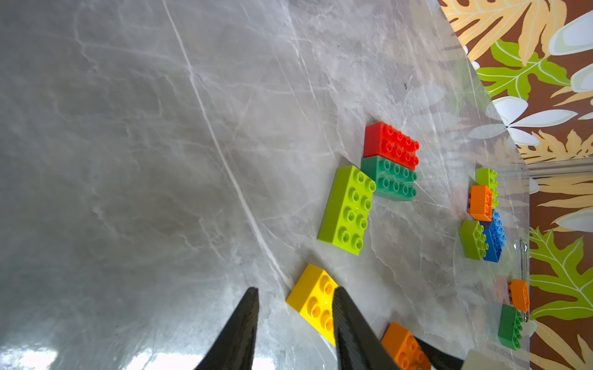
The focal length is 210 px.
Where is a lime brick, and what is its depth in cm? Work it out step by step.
Pixel: (344, 224)
Opposite edges: (338, 246), (360, 170)
Size in pixels = √((360 - 338)² + (246 - 170)²) = 79 px
Physical size ≈ 6.1 cm
Depth = focal length × physical size / size in pixels = 210 × 6.1 / 79 = 16.2 cm
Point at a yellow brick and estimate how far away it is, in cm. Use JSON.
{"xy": [309, 298], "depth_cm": 14.3}
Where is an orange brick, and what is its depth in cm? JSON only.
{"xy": [400, 343], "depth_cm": 19.5}
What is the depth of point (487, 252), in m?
0.351
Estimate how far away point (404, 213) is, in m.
0.247
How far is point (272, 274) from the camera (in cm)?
14.9
